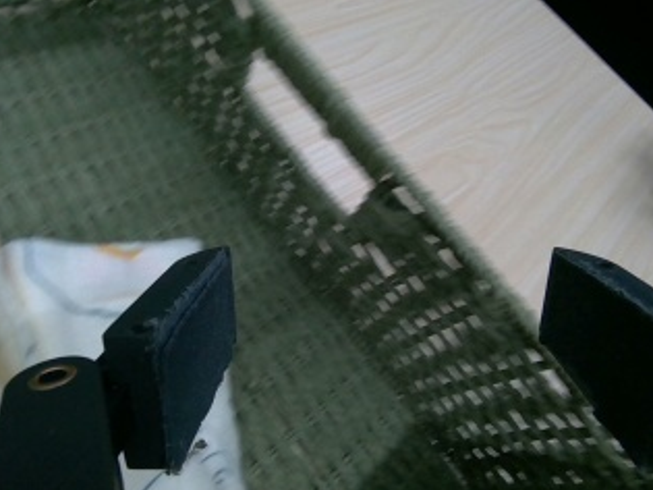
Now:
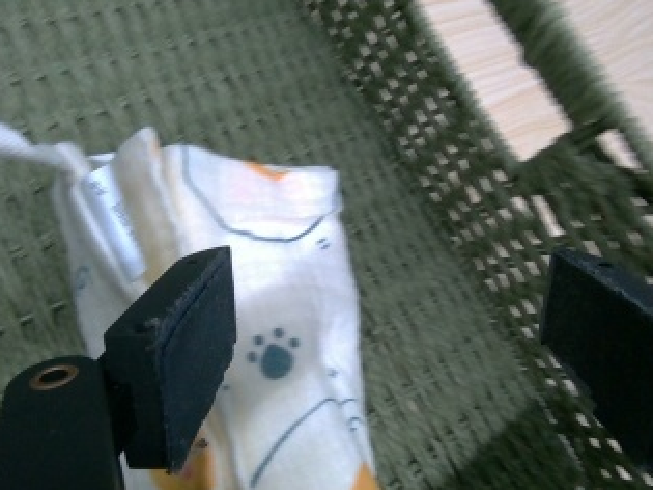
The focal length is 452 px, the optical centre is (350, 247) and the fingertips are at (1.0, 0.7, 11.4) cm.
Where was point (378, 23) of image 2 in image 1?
[223, 108]
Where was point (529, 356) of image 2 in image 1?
[402, 385]
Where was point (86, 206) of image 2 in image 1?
out of view
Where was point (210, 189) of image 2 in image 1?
[58, 276]
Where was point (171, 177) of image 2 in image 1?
[12, 271]
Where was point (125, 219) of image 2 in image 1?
out of view
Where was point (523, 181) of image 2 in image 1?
[355, 232]
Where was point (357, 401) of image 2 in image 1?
[226, 453]
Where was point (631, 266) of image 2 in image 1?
[440, 295]
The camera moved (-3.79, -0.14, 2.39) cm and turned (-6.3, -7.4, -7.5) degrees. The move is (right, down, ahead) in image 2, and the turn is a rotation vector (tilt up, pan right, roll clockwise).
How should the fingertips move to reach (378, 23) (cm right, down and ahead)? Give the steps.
Match in image 1: (223, 108)
Lens distortion: small
Corrected for the turn = (223, 108) rotated by (6.3, 7.4, 7.5) degrees = (303, 44)
Shift in x = 303 - 378 = -75 px
Pixels from centre = 303 - 350 = -47 px
Depth = (focal length · move right - pixels from centre · move ahead) / shift = (452 · (-3.79) - (-47) · 2.39) / (-75) = (-1713.08 - (-112.33)) / (-75) = -1600.75 / (-75) = 21.3 cm
Right of the camera = (x - centre x) · depth / focal length = (378 - 350) · 21.3 / 452 = 1.3 cm
Down from the camera = (y - centre y) · depth / focal length = (23 - 247) · 21.3 / 452 = -10.6 cm
From the fingertips = (right, down, depth) - fingertips = (1.3, -10.6, 21.3) - (1.0, 0.7, 11.4) = (0.3, -11.3, 9.9) cm
Between the fingers? no
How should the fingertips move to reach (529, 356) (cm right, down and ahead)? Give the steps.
Match in image 1: (402, 385)
Lens distortion: small
Corrected for the turn = (402, 385) rotated by (6.3, 7.4, 7.5) degrees = (445, 344)
Shift in x = 445 - 529 = -84 px
Pixels from centre = 445 - 350 = 95 px
Depth = (focal length · move right - pixels from centre · move ahead) / shift = (452 · (-3.79) - 95 · 2.39) / (-84) = (-1713.08 - 227.05) / (-84) = -1940.13 / (-84) = 23.1 cm
Right of the camera = (x - centre x) · depth / focal length = (529 - 350) · 23.1 / 452 = 9.1 cm
Down from the camera = (y - centre y) · depth / focal length = (356 - 247) · 23.1 / 452 = 5.6 cm
From the fingertips = (right, down, depth) - fingertips = (9.1, 5.6, 23.1) - (1.0, 0.7, 11.4) = (8.1, 4.9, 11.7) cm
Between the fingers? no
